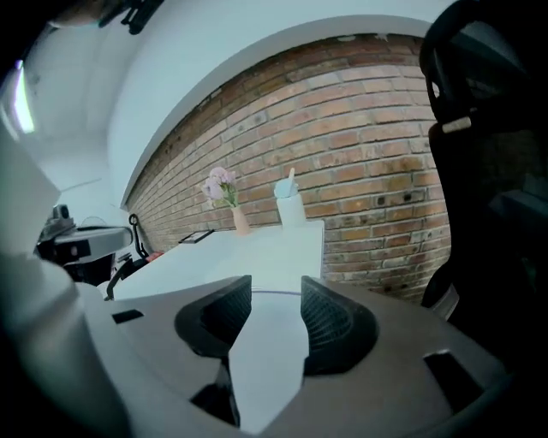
Find out if the point at (247, 150) is farther than 1 m from the camera
Answer yes or no.
Answer:
no
Given the point at (392, 180) and the point at (261, 135), return the one closer to the camera.
Answer:
the point at (392, 180)
how far away is the point at (306, 166) from the point at (261, 135)
Round it.
Answer:
0.22 m
The point at (347, 228) — depth? Round it.
Answer:
0.47 m
